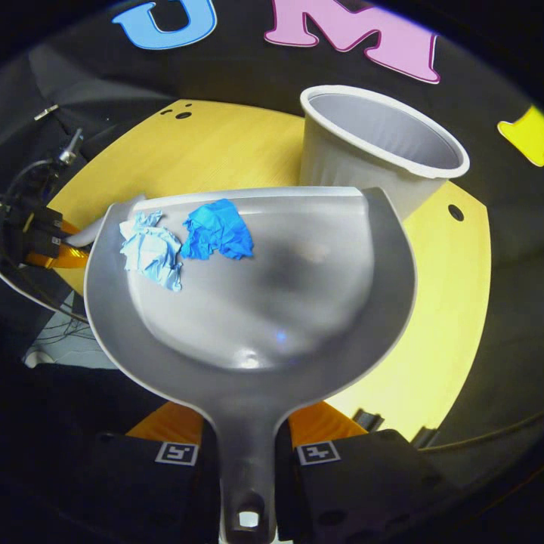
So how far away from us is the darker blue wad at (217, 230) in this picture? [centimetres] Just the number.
17
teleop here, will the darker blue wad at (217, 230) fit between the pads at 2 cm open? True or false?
false
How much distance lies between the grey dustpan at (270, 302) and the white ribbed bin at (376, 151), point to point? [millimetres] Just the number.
144
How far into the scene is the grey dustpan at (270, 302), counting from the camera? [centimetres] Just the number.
16
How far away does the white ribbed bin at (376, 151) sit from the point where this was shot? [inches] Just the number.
5
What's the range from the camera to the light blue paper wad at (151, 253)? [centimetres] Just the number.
16
